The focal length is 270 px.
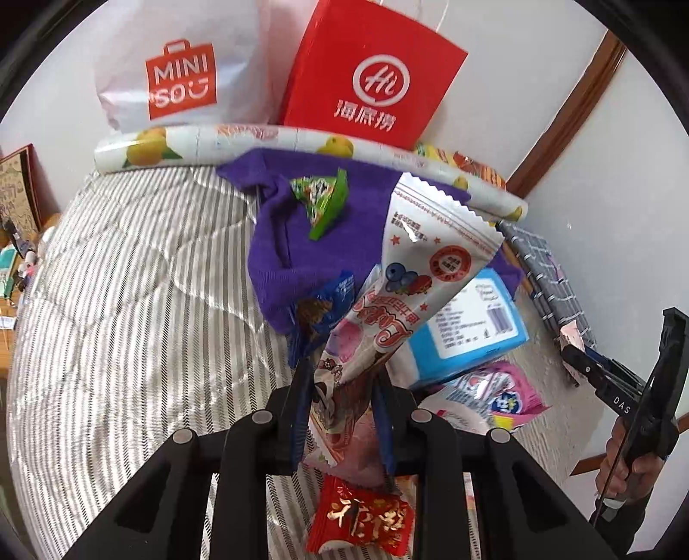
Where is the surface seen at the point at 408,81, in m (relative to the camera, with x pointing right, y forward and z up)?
(0.100, 0.276, 0.314)

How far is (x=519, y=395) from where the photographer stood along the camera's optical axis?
15.6 centimetres

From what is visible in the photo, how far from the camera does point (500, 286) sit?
0.766ft

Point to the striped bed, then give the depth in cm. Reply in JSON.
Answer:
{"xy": [129, 301], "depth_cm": 16.2}

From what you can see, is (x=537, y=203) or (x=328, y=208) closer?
(x=328, y=208)

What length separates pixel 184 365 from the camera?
15.7 cm

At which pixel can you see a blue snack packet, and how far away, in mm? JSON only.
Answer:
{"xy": [327, 306], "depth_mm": 178}

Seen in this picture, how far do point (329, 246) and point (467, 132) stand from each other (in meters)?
0.52

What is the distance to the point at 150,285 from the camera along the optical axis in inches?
6.95

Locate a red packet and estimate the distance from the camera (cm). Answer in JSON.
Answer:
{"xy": [362, 521], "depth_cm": 11.7}

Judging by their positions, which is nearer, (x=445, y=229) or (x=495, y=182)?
(x=445, y=229)

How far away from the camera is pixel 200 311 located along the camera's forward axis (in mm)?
182

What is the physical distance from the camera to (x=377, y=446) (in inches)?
5.70

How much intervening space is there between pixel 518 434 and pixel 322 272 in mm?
265

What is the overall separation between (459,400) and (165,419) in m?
0.19

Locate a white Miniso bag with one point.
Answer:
[177,77]

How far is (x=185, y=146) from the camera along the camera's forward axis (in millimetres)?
235

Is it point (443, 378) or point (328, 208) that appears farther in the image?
point (328, 208)

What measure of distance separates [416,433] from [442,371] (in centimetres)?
9.9

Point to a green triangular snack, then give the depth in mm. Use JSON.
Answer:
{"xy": [323, 202], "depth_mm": 241}

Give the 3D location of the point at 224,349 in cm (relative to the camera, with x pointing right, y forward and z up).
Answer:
(-8.2, 17.4, -3.6)

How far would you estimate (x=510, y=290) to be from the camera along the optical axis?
32.0 centimetres

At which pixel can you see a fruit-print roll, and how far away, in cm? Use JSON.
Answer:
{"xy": [259, 138], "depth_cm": 26.6}
